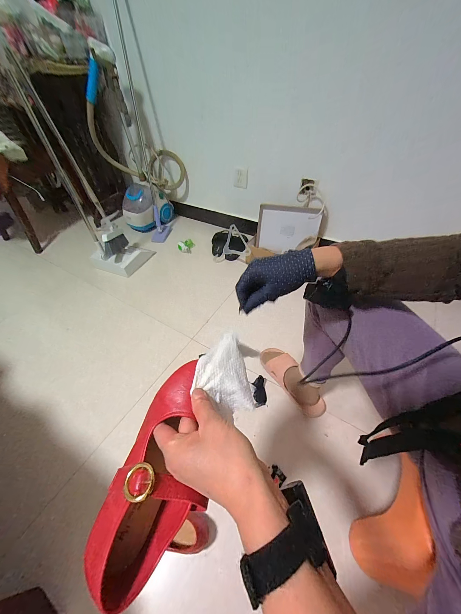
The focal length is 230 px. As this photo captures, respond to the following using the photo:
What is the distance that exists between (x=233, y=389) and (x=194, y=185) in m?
1.542

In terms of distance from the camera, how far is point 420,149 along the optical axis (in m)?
0.775

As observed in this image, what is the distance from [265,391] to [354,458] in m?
0.313

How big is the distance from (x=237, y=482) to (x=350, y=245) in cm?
32.2

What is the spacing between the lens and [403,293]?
1.115 ft

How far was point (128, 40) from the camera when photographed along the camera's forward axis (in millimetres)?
1036

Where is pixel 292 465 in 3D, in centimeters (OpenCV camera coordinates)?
(18.1, 46.2, 65.7)

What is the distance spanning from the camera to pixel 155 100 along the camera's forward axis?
3.860 feet

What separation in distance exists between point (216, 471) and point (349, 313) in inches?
13.07

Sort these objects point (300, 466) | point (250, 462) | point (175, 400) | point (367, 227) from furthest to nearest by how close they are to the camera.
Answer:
point (367, 227), point (300, 466), point (175, 400), point (250, 462)

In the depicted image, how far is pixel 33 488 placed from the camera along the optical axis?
60.8cm

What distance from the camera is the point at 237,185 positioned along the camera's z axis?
135.1cm

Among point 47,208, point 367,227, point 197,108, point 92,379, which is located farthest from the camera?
point 47,208

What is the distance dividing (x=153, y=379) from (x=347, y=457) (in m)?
0.678

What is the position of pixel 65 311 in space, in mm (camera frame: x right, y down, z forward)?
(-828, 24, 1138)

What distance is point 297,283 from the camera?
0.334 m

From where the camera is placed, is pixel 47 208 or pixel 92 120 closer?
pixel 92 120

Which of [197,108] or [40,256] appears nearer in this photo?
[197,108]

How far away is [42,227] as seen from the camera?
5.286 feet

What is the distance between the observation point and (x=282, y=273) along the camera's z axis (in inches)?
12.94

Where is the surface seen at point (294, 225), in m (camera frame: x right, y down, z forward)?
(0.348, -0.440, 1.221)

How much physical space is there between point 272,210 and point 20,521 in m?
1.432
